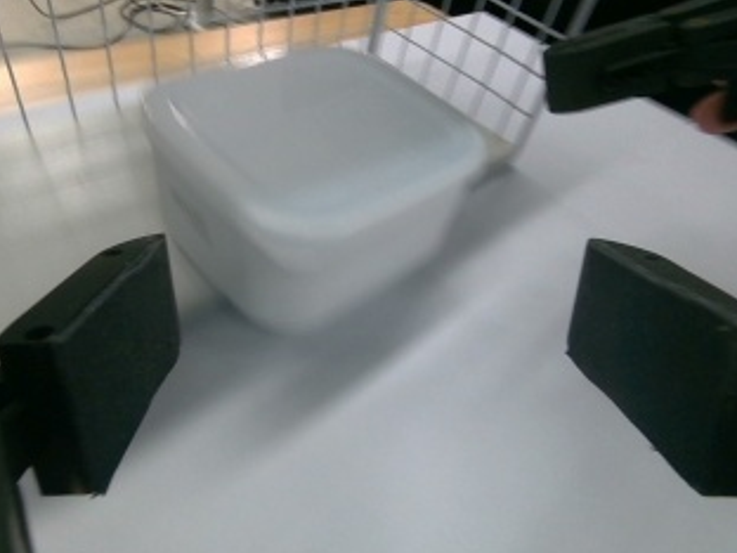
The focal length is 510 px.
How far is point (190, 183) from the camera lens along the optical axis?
0.596 ft

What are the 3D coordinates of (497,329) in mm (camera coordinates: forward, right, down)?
(265, 65, 27)

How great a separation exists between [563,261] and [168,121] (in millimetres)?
234

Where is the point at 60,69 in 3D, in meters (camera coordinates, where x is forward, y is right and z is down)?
(0.336, -0.210, -0.141)

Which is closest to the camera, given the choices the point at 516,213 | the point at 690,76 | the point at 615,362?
the point at 615,362

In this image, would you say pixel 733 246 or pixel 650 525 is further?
pixel 733 246

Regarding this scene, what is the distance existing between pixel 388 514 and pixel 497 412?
70 mm

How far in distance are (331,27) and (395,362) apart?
393mm

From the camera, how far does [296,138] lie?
196mm

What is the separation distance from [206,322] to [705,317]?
19.5cm

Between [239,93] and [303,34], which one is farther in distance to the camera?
[303,34]

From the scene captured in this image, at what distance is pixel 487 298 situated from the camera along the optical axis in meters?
0.278

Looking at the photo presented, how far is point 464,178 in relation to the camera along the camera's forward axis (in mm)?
213

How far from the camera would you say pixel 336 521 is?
0.183 metres

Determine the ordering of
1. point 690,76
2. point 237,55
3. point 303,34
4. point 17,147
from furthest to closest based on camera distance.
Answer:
point 303,34 → point 237,55 → point 17,147 → point 690,76

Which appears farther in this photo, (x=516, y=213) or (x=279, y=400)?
(x=516, y=213)

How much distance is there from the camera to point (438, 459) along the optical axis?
20.9 centimetres

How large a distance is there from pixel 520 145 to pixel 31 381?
0.347m

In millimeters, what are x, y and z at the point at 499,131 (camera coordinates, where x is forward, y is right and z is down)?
(405, 101, -113)

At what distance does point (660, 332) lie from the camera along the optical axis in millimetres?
86

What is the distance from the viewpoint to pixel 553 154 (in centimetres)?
39.9

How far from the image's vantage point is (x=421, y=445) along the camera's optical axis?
8.32 inches

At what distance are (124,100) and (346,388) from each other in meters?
0.234
